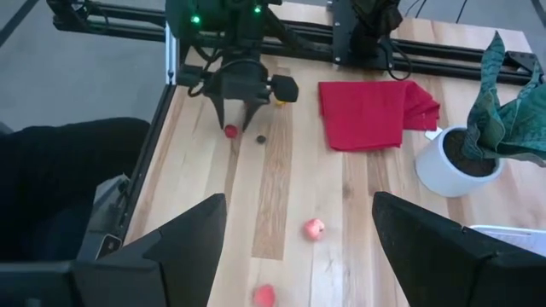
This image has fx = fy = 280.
Q1. Where along the depth axis is the cherry near x=230, y=130, counting from the camera?
A1. 479 mm

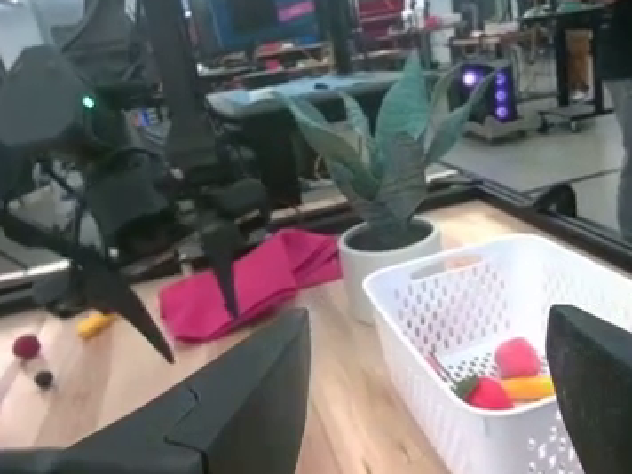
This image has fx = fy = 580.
Q2. Where along the depth axis is the white tupperware near x=515, y=359, counting from the camera?
A2. 403 mm

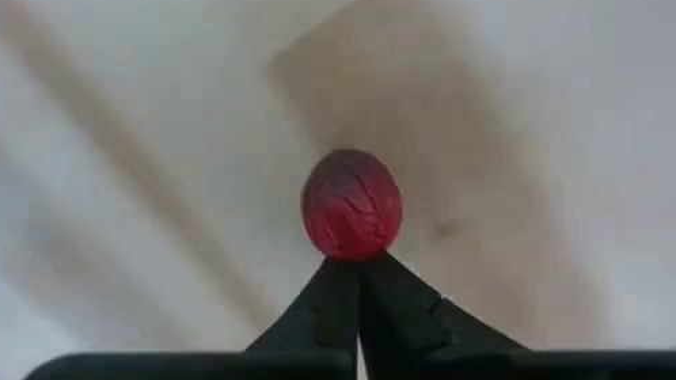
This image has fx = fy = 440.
Q3. Where along the depth axis is the surface at x=604, y=221, counting from the camera?
A3. 121 mm

